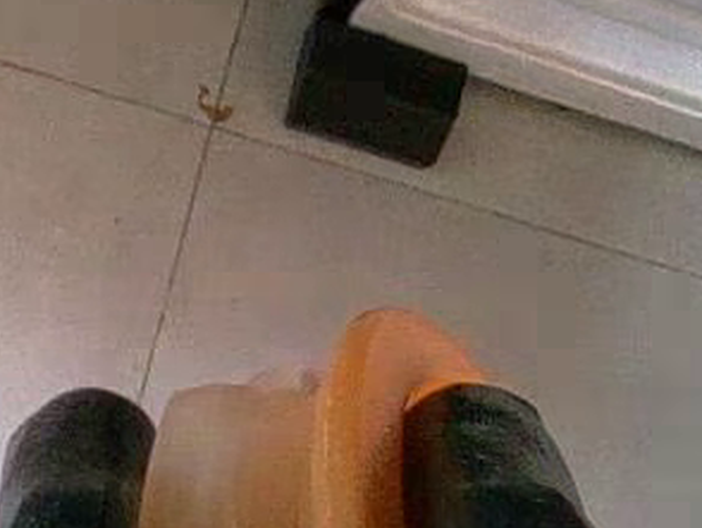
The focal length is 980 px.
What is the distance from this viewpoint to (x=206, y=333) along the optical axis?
68.2 centimetres

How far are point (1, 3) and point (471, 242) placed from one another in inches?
14.68

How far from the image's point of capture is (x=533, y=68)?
2.366 feet

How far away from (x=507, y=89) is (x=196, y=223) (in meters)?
0.250

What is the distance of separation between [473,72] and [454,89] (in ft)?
0.086

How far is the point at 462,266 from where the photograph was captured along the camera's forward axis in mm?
741

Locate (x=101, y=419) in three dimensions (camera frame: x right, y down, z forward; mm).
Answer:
(-24, 15, 92)

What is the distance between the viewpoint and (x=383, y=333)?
0.100 metres

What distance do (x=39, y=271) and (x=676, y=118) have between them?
0.474 m

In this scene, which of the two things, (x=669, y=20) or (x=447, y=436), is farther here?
(x=669, y=20)

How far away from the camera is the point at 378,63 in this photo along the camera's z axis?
0.708 m

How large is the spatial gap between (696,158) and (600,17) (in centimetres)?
15.7

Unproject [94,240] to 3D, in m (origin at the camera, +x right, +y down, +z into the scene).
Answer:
(-0.177, -0.017, 0.667)

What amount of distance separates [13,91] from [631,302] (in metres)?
0.480

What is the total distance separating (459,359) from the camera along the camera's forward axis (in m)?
0.111

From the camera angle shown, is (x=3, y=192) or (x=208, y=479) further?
(x=3, y=192)

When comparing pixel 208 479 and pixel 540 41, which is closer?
pixel 208 479

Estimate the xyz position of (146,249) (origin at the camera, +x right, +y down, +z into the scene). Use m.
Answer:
(-0.142, -0.010, 0.677)

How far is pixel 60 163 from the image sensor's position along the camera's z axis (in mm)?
667

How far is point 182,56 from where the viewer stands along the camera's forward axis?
0.696m

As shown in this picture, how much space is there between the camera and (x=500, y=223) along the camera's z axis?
75.3cm
